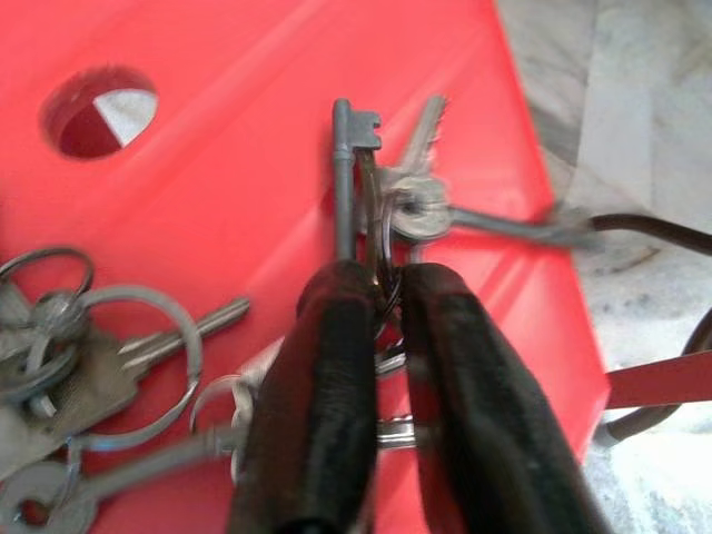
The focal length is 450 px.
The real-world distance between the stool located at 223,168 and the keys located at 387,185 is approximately 4.5 centimeters.
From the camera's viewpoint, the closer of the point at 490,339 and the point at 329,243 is the point at 490,339.
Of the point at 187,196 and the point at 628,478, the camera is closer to the point at 187,196.
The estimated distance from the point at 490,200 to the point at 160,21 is 11.0 centimeters.
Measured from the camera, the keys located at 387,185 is 11.3 centimeters away.
